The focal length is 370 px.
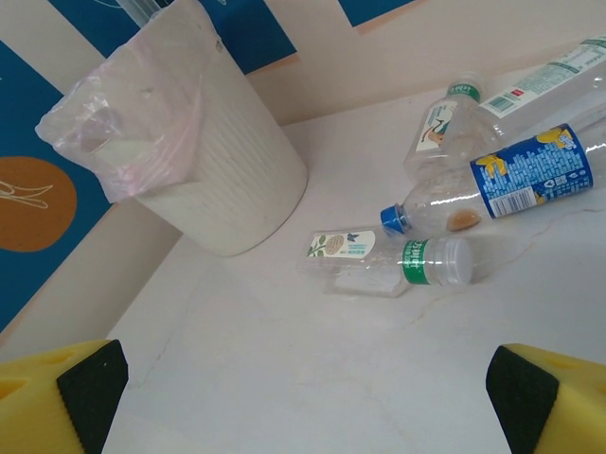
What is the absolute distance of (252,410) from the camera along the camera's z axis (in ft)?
1.219

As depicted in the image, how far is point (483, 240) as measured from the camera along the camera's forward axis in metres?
0.340

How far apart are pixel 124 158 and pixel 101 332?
43.6 cm

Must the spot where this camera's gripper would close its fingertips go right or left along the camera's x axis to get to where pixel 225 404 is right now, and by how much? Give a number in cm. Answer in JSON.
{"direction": "left", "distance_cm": 8.2}

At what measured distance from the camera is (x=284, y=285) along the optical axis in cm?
46.7

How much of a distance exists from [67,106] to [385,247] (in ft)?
1.161

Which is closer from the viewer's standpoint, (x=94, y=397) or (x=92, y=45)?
(x=94, y=397)

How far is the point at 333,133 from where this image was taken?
0.646 meters

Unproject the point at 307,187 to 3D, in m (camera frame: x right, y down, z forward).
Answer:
(0.009, -0.061, 0.583)

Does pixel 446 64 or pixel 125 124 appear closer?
pixel 125 124

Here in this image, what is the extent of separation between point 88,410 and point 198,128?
40.0 cm

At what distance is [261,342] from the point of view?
424 mm

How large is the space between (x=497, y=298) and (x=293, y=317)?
21.2 cm

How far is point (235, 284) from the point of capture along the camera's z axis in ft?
1.736

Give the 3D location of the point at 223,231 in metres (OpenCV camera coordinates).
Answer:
(-0.110, 0.006, 0.529)

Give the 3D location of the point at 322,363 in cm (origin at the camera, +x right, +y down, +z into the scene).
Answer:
(2.0, 13.2, 35.8)

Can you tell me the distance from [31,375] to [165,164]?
1.302ft

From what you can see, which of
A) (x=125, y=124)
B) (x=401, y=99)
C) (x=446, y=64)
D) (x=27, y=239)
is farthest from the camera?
(x=27, y=239)

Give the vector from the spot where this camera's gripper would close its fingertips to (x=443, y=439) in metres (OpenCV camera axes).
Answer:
(0.099, 0.116, 0.165)

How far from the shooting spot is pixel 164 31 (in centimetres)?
39.6

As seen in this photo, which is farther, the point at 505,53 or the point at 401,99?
the point at 401,99

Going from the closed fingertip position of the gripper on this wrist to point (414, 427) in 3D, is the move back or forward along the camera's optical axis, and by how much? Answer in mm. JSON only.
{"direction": "forward", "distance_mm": 181}

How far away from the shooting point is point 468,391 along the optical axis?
0.269 metres

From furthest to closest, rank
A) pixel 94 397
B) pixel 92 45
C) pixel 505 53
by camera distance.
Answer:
pixel 92 45, pixel 505 53, pixel 94 397

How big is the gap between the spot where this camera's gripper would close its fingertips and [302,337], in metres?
0.312

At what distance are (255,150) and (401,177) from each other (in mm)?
195

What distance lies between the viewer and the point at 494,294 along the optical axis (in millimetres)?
302
